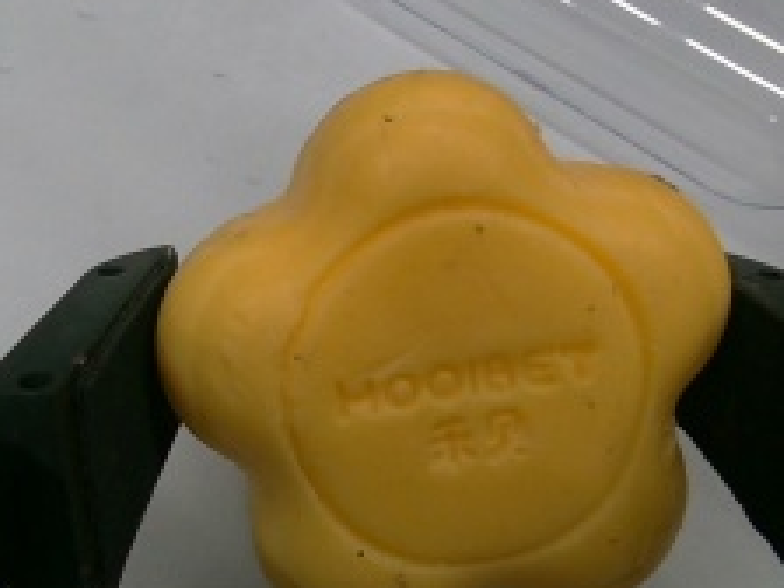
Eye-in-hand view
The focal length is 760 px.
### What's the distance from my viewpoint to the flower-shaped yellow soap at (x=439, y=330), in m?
~0.071 m

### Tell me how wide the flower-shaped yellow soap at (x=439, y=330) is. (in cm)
~5.5 cm

